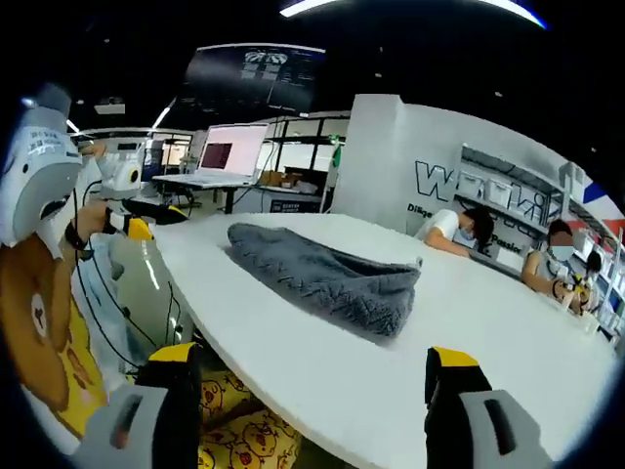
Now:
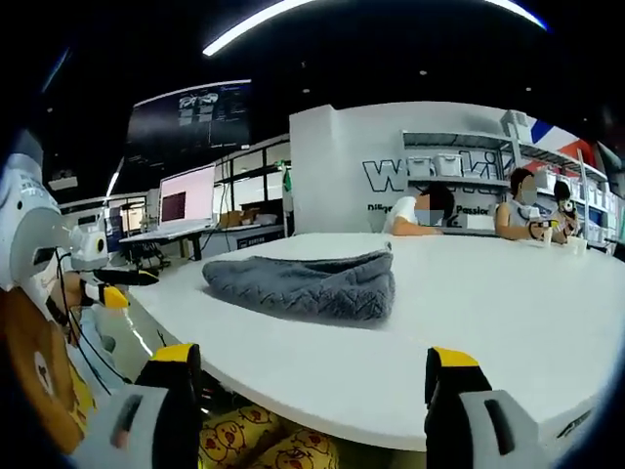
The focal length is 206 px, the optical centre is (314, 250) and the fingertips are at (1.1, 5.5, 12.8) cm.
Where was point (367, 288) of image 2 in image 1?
[386, 303]
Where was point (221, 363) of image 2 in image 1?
[221, 337]
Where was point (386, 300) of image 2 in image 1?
[400, 320]
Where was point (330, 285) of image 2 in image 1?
[351, 288]
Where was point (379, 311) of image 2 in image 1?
[390, 330]
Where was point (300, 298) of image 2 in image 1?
[318, 292]
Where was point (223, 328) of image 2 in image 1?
[233, 298]
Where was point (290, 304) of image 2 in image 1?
[306, 294]
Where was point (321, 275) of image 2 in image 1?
[346, 270]
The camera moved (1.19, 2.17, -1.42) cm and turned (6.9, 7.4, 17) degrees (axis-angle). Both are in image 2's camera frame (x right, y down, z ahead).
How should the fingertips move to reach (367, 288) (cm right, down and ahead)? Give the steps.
Match in image 1: (386, 303)
Lens distortion: small
Corrected for the turn = (386, 303) rotated by (-6.9, -7.4, -17) degrees = (375, 308)
Shift in y = 308 - 288 = 20 px
Pixels from centre = 308 - 250 = 58 px
Depth = (focal length * move down - pixels from centre * move ahead) / shift = (206 * 2.17 - 58 * (-1.42)) / 20 = (447.02 - (-82.36)) / 20 = 529.38 / 20 = 26.5 cm
Right of the camera ~ 7.1 cm
Down from the camera ~ 5.1 cm
From the fingertips = (right, down, depth) - fingertips = (7.1, 5.1, 26.5) - (1.1, 5.5, 12.8) = (6.0, -0.4, 13.7) cm
Between the fingers? no
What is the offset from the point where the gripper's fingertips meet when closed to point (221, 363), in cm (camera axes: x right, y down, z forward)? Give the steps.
Match in image 1: (221, 337)
Lens distortion: too large to triangulate
Depth ~ 17.8 cm
Right of the camera ~ -9.9 cm
Down from the camera ~ 12.0 cm
From the fingertips = (right, down, depth) - fingertips = (-9.9, 12.0, 17.8) - (1.1, 5.5, 12.8) = (-11.0, 6.5, 5.0) cm
Between the fingers? no
